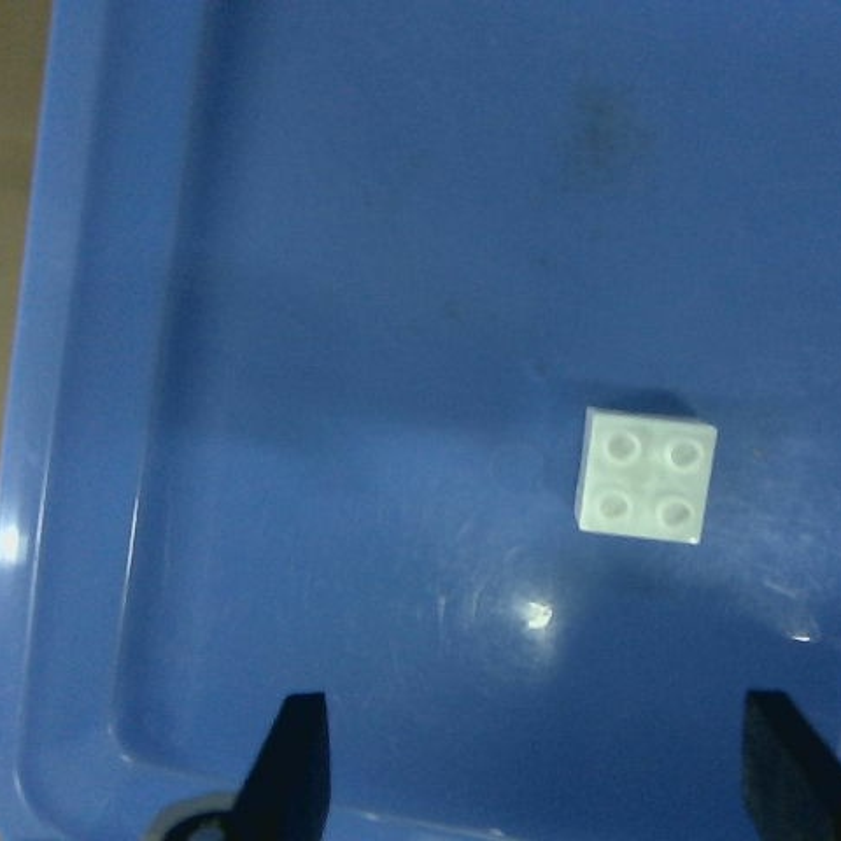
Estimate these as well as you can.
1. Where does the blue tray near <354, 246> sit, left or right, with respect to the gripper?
Left.
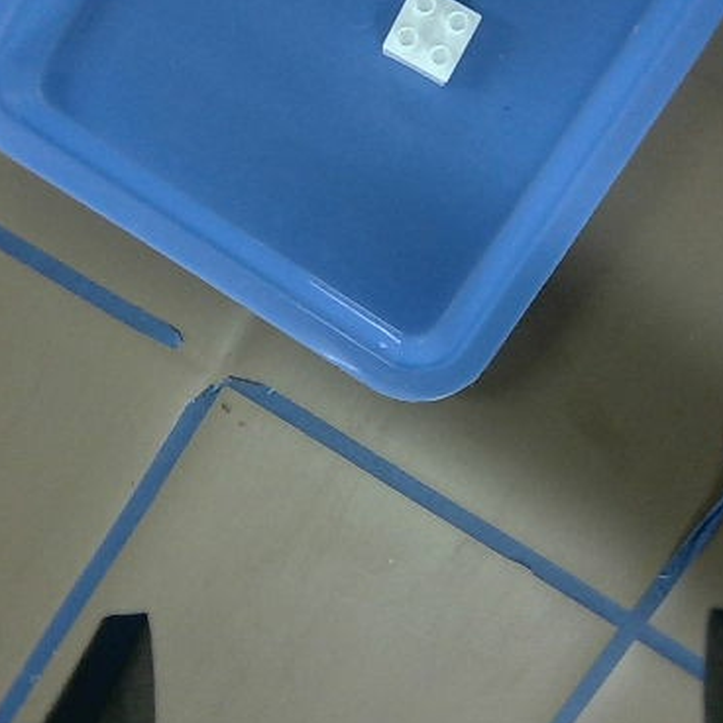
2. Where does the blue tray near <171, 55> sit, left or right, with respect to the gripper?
Left.
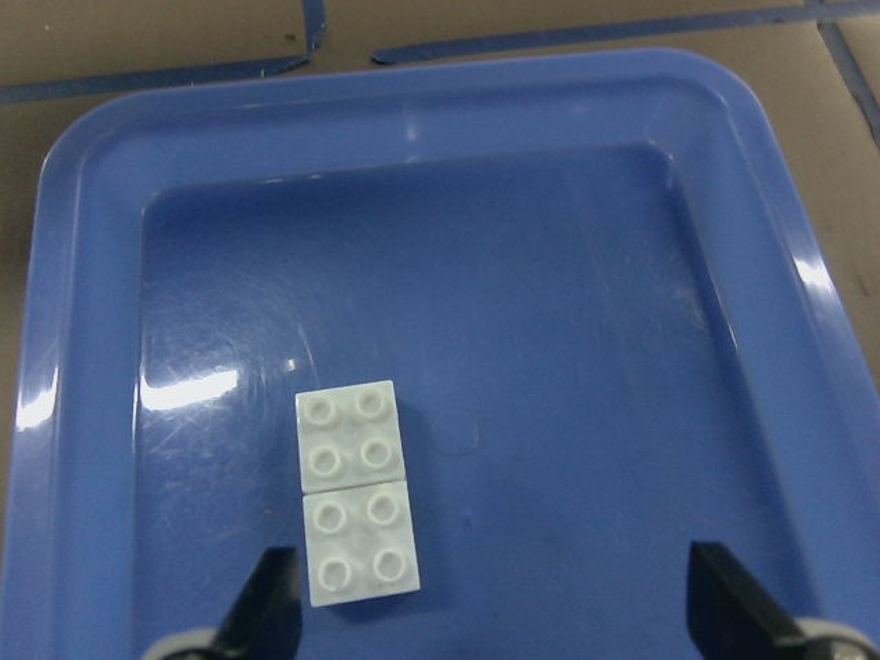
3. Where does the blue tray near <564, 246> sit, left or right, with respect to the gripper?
Right.
